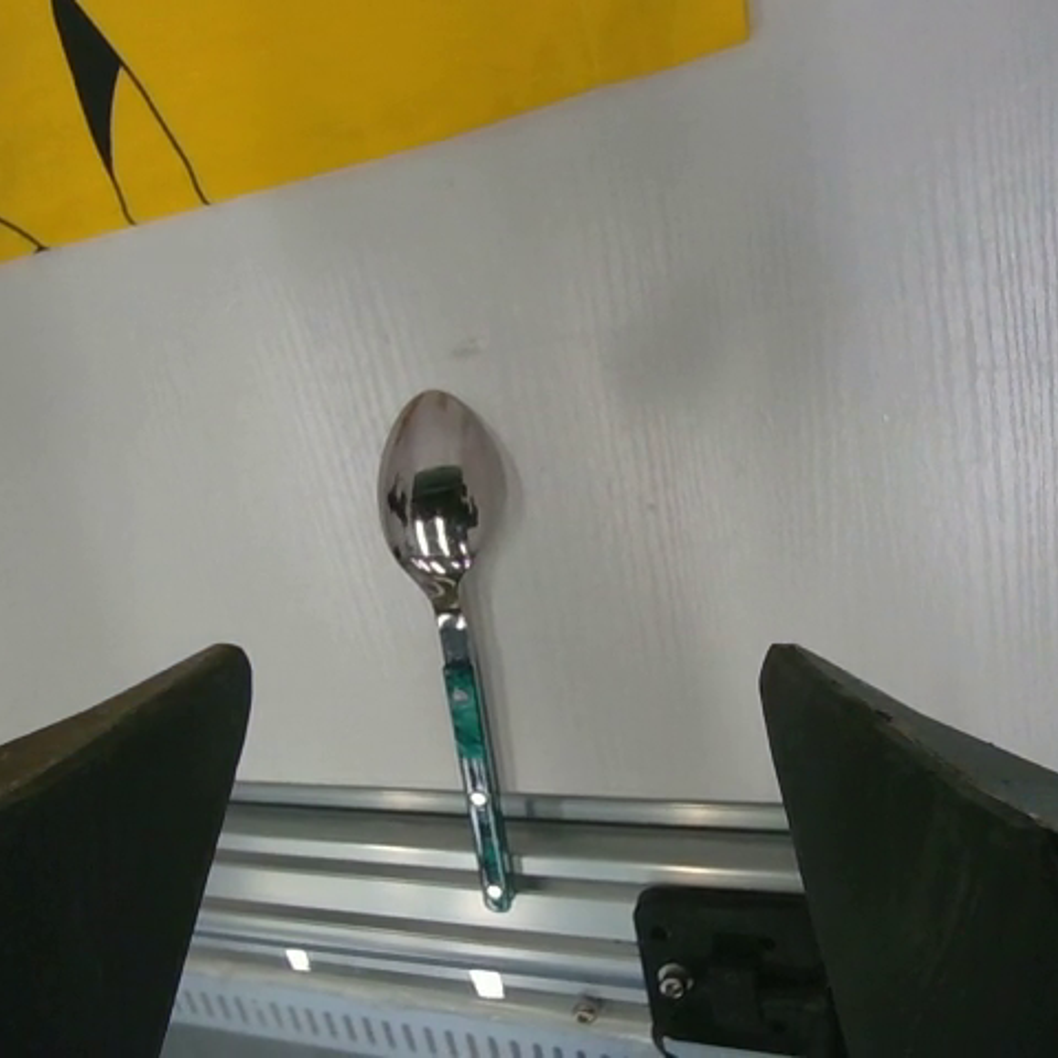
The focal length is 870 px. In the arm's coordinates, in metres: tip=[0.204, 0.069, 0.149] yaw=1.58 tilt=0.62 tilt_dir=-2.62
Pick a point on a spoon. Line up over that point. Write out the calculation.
Spoon: at (439, 479)
Going straight down, the gripper lands at: (652, 459)
Gap right in the image ≈ -0.068 m
Gap up in the image ≈ -0.010 m
Image right, in the arm's axes = (cos(yaw), sin(yaw)) = (cos(1.58), sin(1.58)) = (-0.009, 1.000)
Image up, in the arm's axes = (-sin(yaw), cos(yaw)) = (-1.000, -0.009)
Move = gap right · image right + gap up · image up = -0.068 · (-0.009, 1.000) + (-0.010) · (-1.000, -0.009) = (0.011, -0.068) m
Goal = tip + move = (0.204, 0.069) + (0.011, -0.068) = (0.215, 0.001) m
Distance to move = √(0.011² + (-0.068)²) = 0.069 m
Already lined up (within 0.02 m)? 0.069 ≥ 0.02, so no
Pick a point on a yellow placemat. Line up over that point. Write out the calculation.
Yellow placemat: at (67, 120)
Going straight down, the gripper lands at: (652, 459)
Gap right in the image ≈ -0.209 m
Gap up in the image ≈ 0.103 m
Image right, in the arm's axes = (cos(yaw), sin(yaw)) = (cos(1.58), sin(1.58)) = (-0.009, 1.000)
Image up, in the arm's axes = (-sin(yaw), cos(yaw)) = (-1.000, -0.009)
Move = gap right · image right + gap up · image up = -0.209 · (-0.009, 1.000) + 0.103 · (-1.000, -0.009) = (-0.101, -0.210) m
Goal = tip + move = (0.204, 0.069) + (-0.101, -0.210) = (0.103, -0.141) m
Distance to move = √((-0.101)² + (-0.210)²) = 0.233 m
Already lined up (within 0.02 m)? 0.233 ≥ 0.02, so no
